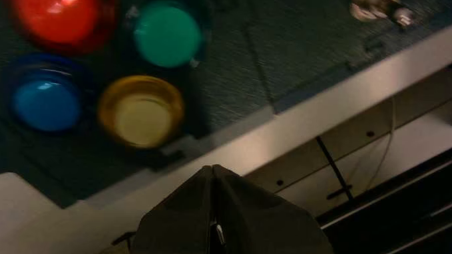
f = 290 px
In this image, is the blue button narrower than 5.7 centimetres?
Yes

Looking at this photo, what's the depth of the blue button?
9.9 centimetres

